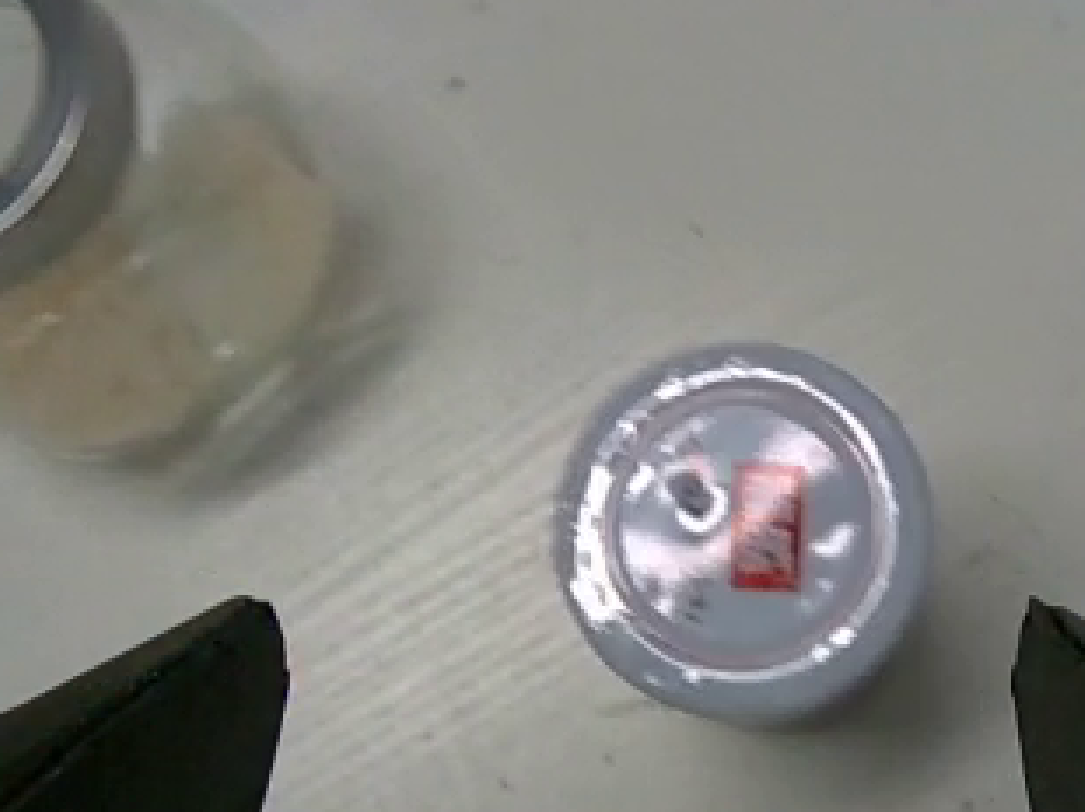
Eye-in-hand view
Would the pale-lidded jar make it through a 0.02 metres-wide passage? Write 1 for yes and 0 for no.
0
